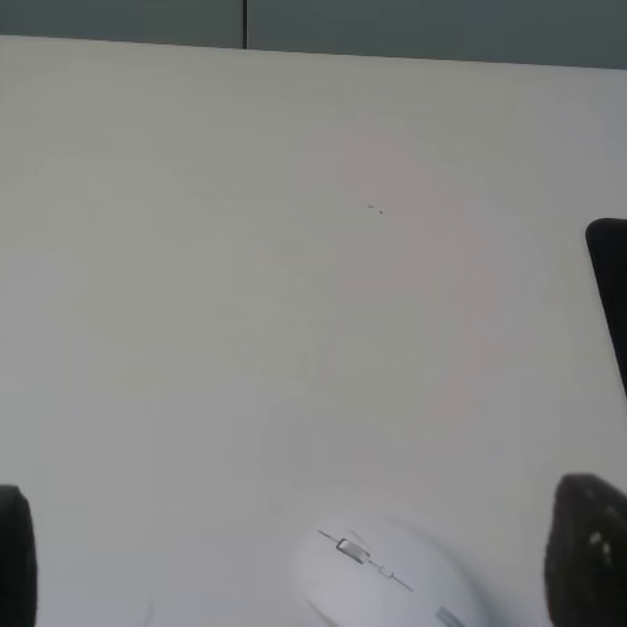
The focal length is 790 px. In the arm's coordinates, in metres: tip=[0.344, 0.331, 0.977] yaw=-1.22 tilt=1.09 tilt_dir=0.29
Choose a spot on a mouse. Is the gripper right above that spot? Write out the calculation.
Mouse: at (392, 578)
Going straight down, the gripper lands: below the image
Offset right in the image ≈ 0.082 m
Offset up in the image ≈ 0.079 m
Image right, in the arm's axes = (cos(yaw), sin(yaw)) = (cos(-1.22), sin(-1.22)) = (0.344, -0.939)
Image up, in the arm's axes = (-sin(yaw), cos(yaw)) = (0.939, 0.344)
Move = offset right × image right + offset up × image up = 0.082 × (0.344, -0.939) + 0.079 × (0.939, 0.344) = (0.102, -0.050) m
Target = tip + move = (0.344, 0.331) + (0.102, -0.050) = (0.446, 0.281) m
Distance to move = √(0.102² + (-0.050)²) = 0.114 m
Lined up (within 0.02 m)? 0.114 ≥ 0.02, so no
